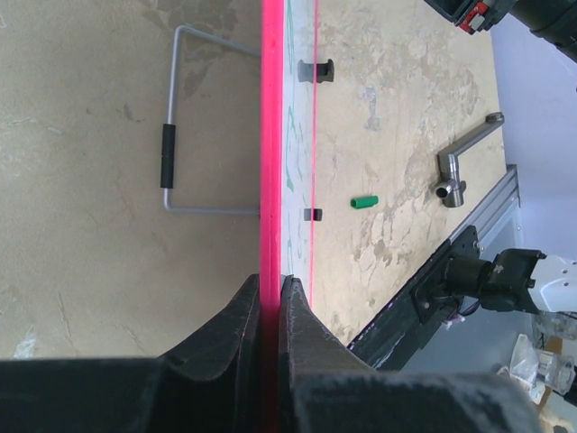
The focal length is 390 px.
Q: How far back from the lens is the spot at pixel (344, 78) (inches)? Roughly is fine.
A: 18 in
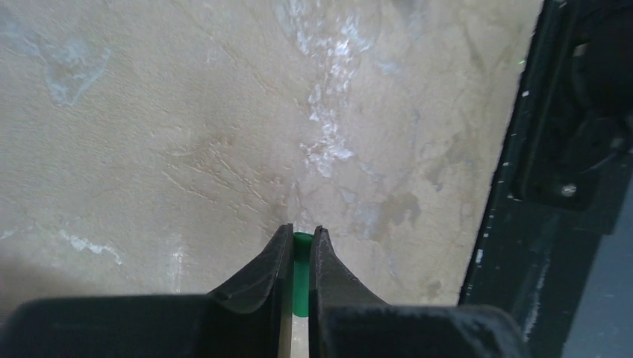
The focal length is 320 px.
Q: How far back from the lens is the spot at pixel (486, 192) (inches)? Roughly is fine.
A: 9 in
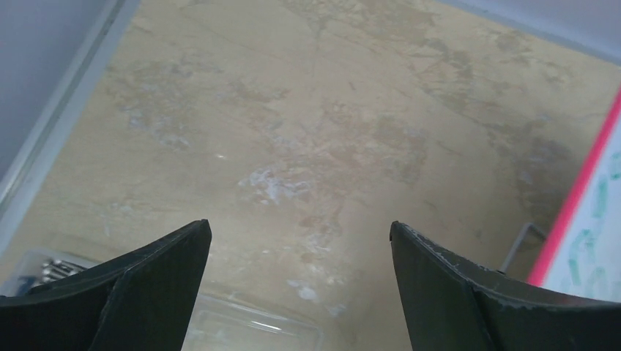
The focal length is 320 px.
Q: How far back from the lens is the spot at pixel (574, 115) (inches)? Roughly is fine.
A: 18 in
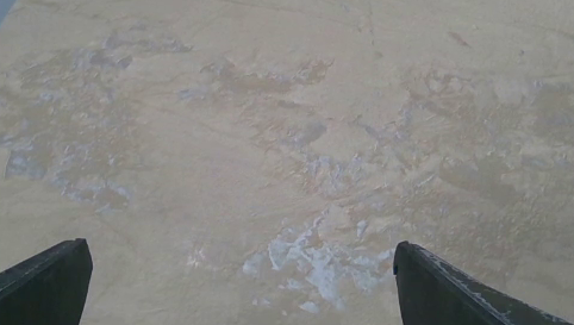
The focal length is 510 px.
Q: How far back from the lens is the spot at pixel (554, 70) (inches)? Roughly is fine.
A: 12 in
